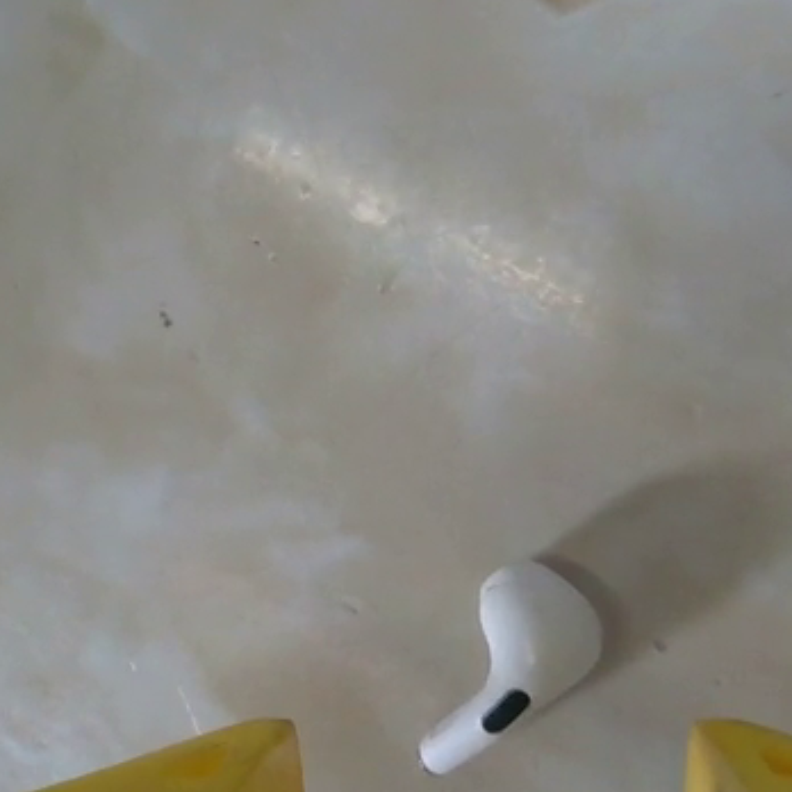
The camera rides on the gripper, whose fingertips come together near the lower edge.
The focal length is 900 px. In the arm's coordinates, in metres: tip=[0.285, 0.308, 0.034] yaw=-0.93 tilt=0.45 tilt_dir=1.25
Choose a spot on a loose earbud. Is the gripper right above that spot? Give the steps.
Loose earbud: pixel (520, 667)
Where the gripper would land: (542, 678)
Error right in the picture ~ -0.003 m
Error up in the picture ~ 0.001 m
Picture right, in the arm's axes = (cos(yaw), sin(yaw)) = (cos(-0.93), sin(-0.93)) = (0.598, -0.802)
Picture up, in the arm's axes = (-sin(yaw), cos(yaw)) = (0.802, 0.598)
Move = error right * picture right + error up * picture up = -0.003 * (0.598, -0.802) + 0.001 * (0.802, 0.598) = (-0.001, 0.003) m
Target = tip + move = (0.285, 0.308) + (-0.001, 0.003) = (0.284, 0.311) m
Length of the move = sqrt((-0.001)**2 + 0.003**2) = 0.003 m
Lined up (within 0.02 m)? 0.003 < 0.02, so yes
